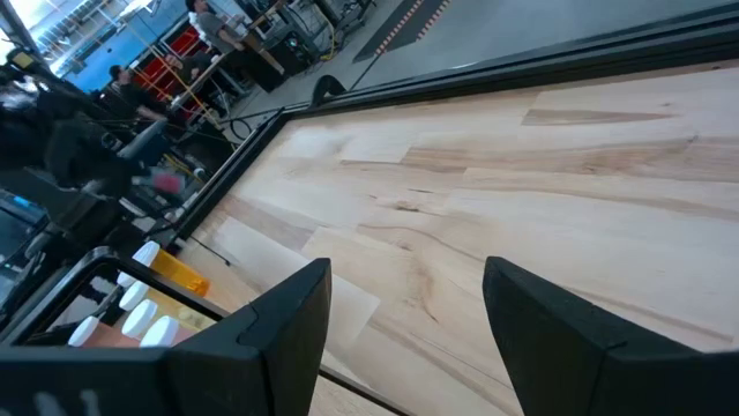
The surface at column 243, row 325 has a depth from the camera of 0.065 m.
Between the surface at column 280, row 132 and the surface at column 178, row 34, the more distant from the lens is the surface at column 178, row 34.
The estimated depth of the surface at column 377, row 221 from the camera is 0.344 m.
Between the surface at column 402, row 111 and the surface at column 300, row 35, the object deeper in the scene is the surface at column 300, row 35.
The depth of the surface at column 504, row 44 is 2.083 m.
